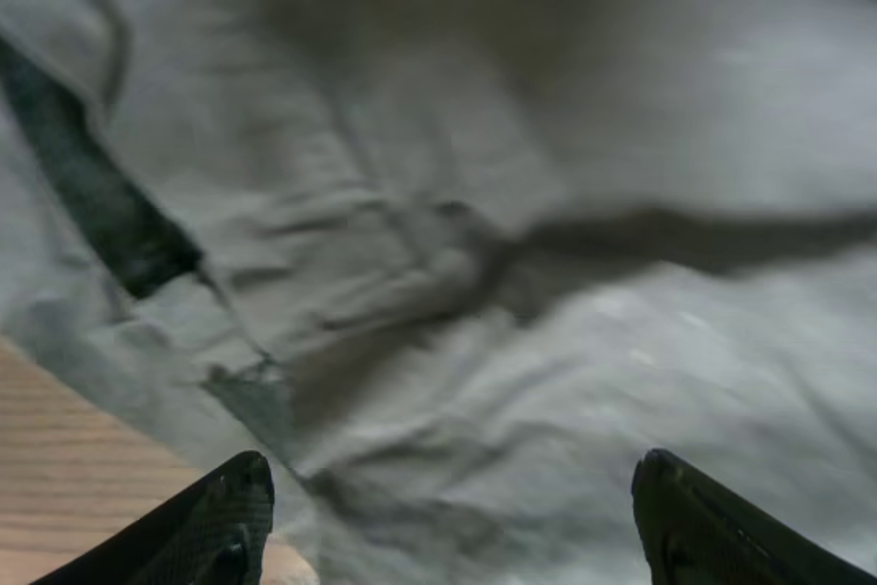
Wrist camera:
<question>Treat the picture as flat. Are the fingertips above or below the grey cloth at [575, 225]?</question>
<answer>below</answer>
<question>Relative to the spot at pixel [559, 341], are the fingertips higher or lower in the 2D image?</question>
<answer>lower</answer>
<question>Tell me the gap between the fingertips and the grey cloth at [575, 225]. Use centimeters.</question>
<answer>8.4 cm</answer>
